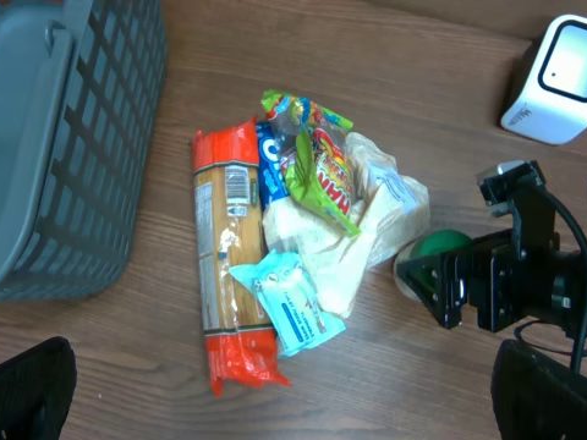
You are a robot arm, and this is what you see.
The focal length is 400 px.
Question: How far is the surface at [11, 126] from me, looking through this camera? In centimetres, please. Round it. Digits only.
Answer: 49

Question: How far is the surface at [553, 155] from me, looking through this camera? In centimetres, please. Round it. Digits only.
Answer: 52

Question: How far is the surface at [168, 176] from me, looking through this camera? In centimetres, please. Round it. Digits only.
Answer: 49

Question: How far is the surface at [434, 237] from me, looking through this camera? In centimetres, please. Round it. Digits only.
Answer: 41

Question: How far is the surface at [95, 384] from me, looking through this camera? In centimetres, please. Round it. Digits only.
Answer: 42

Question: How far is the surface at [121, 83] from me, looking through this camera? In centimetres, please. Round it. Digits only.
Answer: 33

